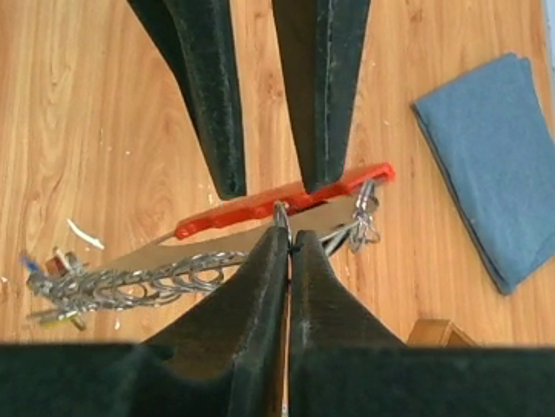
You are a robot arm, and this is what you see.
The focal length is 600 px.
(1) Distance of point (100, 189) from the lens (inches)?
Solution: 18.5
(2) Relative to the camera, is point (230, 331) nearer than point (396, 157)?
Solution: yes
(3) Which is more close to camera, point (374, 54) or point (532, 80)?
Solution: point (374, 54)
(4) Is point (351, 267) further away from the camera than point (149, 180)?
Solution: yes
